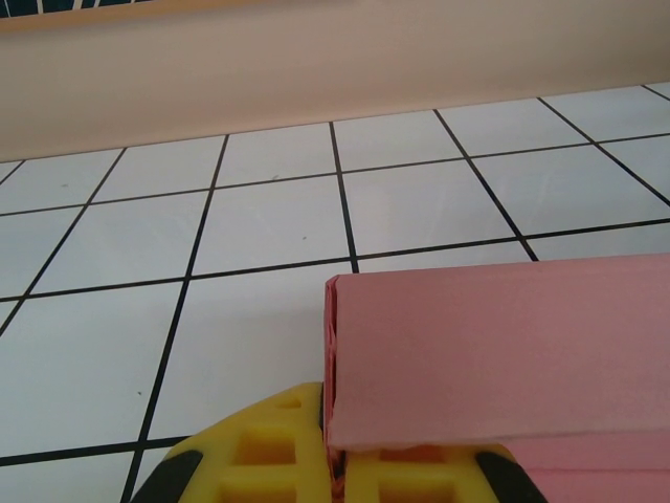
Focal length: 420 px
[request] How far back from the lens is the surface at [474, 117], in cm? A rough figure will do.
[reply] 37 cm.
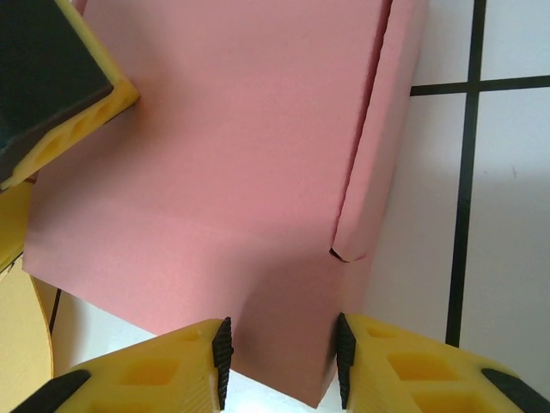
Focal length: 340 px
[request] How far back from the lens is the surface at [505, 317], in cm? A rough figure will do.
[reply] 10 cm.
